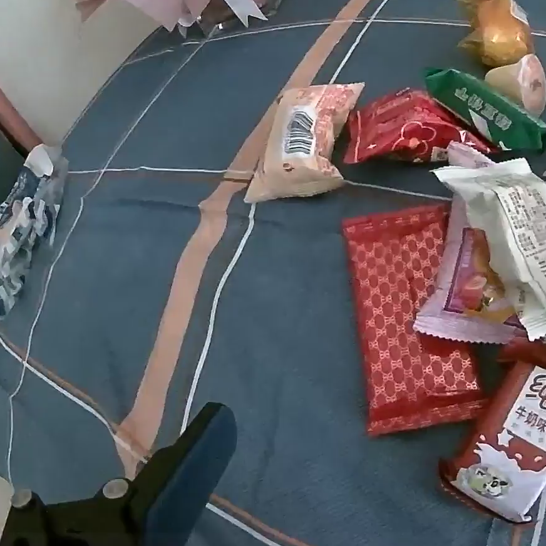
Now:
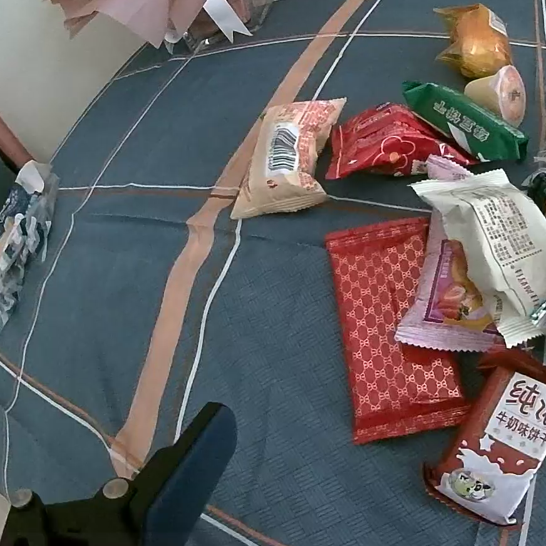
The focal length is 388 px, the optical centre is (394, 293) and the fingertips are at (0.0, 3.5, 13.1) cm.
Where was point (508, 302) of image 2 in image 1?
[532, 293]
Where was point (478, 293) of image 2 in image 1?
[501, 284]
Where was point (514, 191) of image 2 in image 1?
[537, 181]
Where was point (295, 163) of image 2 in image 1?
[312, 147]
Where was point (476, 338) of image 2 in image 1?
[496, 330]
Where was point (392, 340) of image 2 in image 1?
[410, 330]
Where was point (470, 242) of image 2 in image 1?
[494, 231]
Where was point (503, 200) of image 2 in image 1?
[527, 189]
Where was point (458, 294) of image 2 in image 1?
[479, 284]
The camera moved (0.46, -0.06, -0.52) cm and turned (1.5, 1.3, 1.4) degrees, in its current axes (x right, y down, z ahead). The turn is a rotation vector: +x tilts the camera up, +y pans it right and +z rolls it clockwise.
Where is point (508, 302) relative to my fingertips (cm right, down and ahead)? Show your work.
Same point in image 1: (532, 293)
Lens distortion: too large to triangulate
Depth by eye ≈ 15.5 cm
Right of the camera ≈ 4.7 cm
Down from the camera ≈ 0.4 cm
From the fingertips = (right, down, depth) − fingertips = (4.7, 0.4, 15.5) − (0.0, 3.5, 13.1) = (4.7, -3.1, 2.4) cm
Between the fingers? no
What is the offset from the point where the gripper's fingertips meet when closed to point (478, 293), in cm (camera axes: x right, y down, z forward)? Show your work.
Same point in image 1: (501, 284)
Lens distortion: too large to triangulate
Depth by eye ≈ 17.0 cm
Right of the camera = (x − centre x) × depth / focal length = (478 − 394) × 17.0 / 388 = 3.7 cm
Down from the camera = (y − centre y) × depth / focal length = (293 − 293) × 17.0 / 388 = 0.0 cm
From the fingertips = (right, down, depth) − fingertips = (3.7, 0.0, 17.0) − (0.0, 3.5, 13.1) = (3.7, -3.5, 3.9) cm
Between the fingers? no
